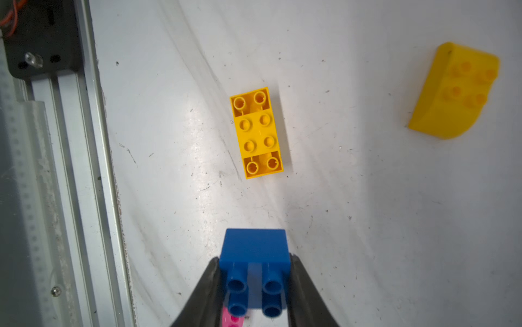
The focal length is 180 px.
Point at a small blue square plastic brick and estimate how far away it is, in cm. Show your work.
Position in the image: (254, 259)
Edges: (222, 272), (289, 273)
Size in pixels = √((289 − 222)² + (273 − 272)²) = 67 px
Actual size ≈ 2.9 cm
Depth = focal length × actual size ÷ size in pixels = 180 × 2.9 ÷ 67 = 7.8 cm
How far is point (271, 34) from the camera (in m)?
0.16
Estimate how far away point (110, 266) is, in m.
0.18
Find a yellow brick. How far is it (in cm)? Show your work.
Position in the image: (251, 105)
Edges: (237, 137), (276, 129)
Size in pixels = √((276 − 237)² + (137 − 129)²) = 40 px
Actual size ≈ 3.1 cm
Depth = focal length × actual size ÷ size in pixels = 180 × 3.1 ÷ 40 = 13.9 cm
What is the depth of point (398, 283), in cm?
16.1
